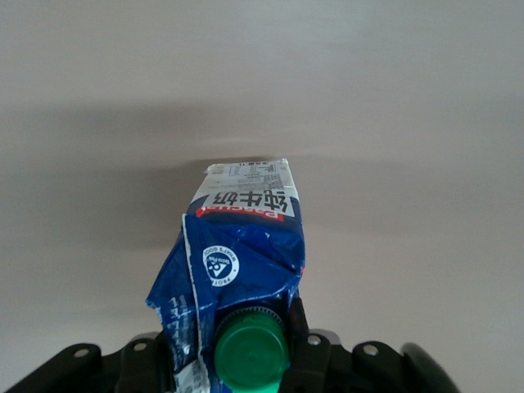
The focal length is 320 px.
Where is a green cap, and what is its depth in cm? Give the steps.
Position in the image: (251, 355)
Edge pixels: (215, 352), (287, 352)
Size in the image = 287 - 215 = 72 px
Real size: about 2.7 cm
Distance from the camera = focal length * real size / size in the image = 320 * 2.7 / 72 = 12.0 cm
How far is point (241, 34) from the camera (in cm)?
29.6
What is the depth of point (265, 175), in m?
0.242
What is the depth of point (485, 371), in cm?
51.0
